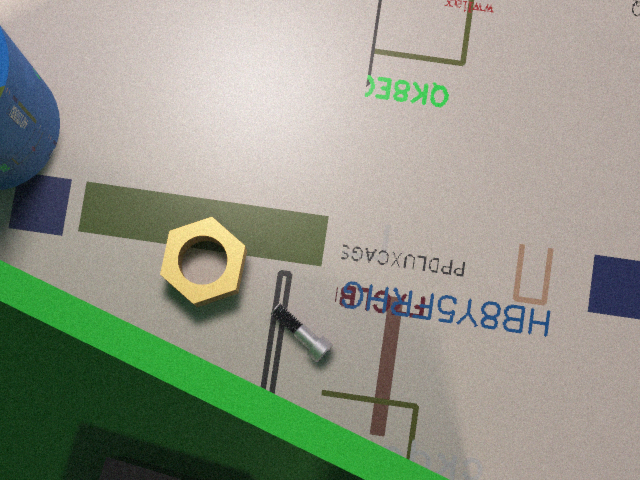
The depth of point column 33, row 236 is 74.1 centimetres.
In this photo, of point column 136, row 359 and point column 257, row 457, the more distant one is point column 257, row 457.
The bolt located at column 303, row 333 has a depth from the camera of 72.4 centimetres.
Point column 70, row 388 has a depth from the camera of 72.8 centimetres.
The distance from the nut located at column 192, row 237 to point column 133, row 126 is 7.2 centimetres.
